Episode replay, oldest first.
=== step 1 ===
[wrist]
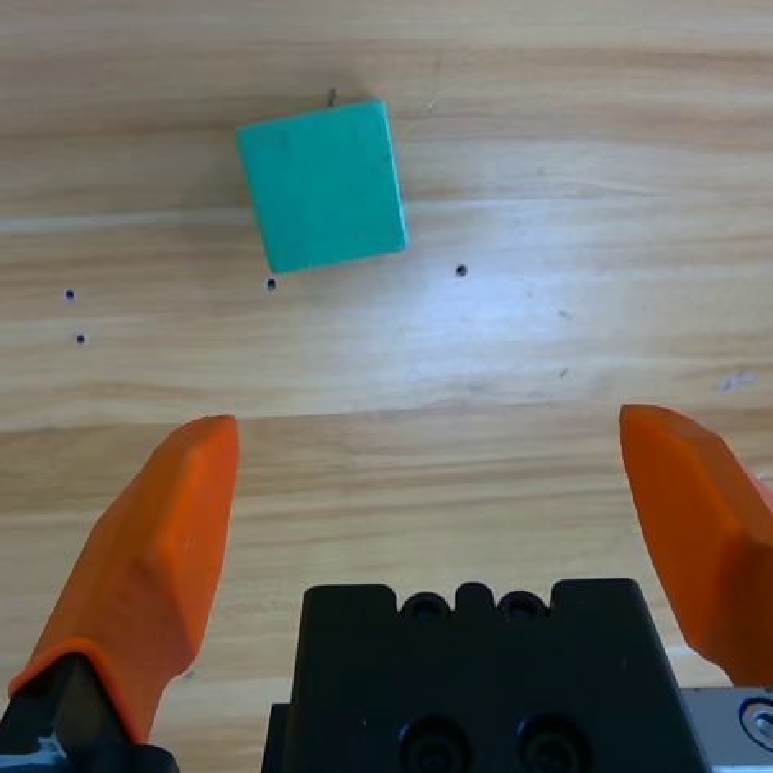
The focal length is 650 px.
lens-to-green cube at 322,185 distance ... 175 mm.
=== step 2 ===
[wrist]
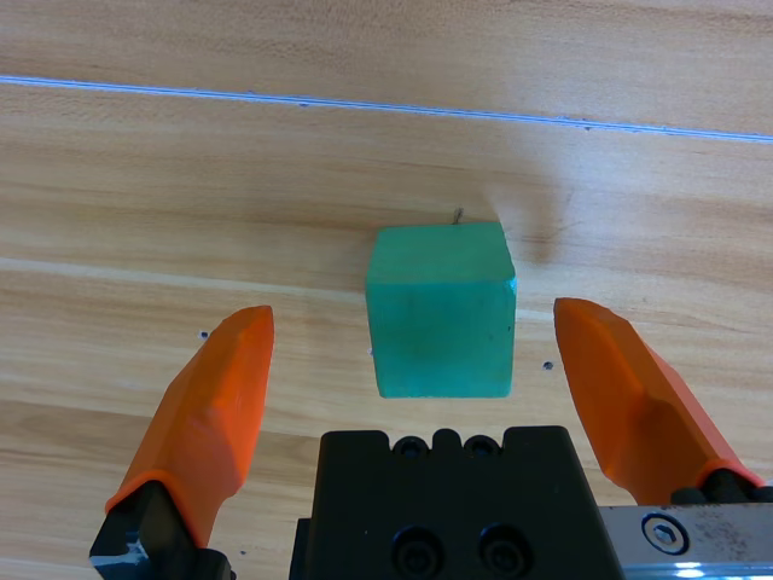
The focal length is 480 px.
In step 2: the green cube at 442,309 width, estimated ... 39 mm.
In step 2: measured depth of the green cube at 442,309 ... 128 mm.
